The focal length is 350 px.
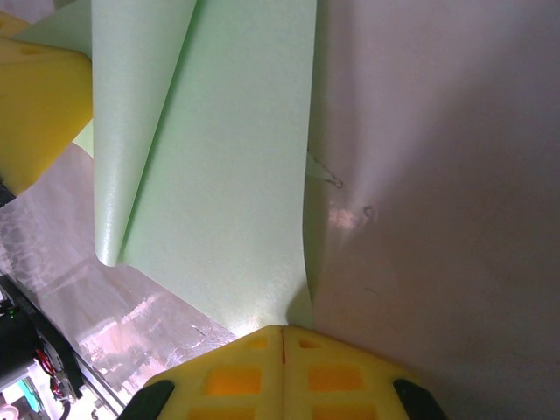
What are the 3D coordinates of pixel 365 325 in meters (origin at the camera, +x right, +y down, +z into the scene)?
(0.018, 0.024, 0.074)

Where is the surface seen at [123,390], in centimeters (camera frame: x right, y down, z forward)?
(-10.8, 12.2, 23.5)

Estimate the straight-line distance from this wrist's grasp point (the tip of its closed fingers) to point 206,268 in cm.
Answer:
3.3

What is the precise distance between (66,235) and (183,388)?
0.169 metres

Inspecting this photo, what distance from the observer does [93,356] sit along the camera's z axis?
26.1 cm

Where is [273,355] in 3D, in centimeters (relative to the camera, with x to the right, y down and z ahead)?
(-0.1, 3.0, 7.3)

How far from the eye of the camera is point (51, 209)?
0.195 m

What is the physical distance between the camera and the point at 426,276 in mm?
61

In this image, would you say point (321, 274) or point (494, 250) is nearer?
point (494, 250)

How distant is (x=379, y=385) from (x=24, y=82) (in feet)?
0.340

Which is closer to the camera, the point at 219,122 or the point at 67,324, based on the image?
the point at 219,122

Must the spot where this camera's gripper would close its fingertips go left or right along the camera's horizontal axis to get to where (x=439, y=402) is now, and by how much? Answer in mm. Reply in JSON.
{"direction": "right", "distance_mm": 31}

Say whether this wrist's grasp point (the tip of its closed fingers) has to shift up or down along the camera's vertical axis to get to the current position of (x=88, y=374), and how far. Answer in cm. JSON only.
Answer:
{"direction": "down", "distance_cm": 10.6}

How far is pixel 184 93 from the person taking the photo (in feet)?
0.274

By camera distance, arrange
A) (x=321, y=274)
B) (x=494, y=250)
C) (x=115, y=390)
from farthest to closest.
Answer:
(x=115, y=390)
(x=321, y=274)
(x=494, y=250)

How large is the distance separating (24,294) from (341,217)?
0.444 metres

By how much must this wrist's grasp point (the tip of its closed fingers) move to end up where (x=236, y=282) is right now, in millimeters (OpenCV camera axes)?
(-13, -16, 6)

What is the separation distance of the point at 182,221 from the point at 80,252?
114 mm

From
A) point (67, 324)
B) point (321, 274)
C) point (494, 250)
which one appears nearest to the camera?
point (494, 250)

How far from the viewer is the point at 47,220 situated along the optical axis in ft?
0.686

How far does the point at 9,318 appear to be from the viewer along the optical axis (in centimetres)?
35.6

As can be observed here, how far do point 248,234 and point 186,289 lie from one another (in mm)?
46

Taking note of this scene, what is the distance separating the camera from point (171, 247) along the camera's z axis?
0.117 m

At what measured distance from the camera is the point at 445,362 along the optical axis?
64 millimetres

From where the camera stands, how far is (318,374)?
2.77 inches

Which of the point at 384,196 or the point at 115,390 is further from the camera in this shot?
the point at 115,390
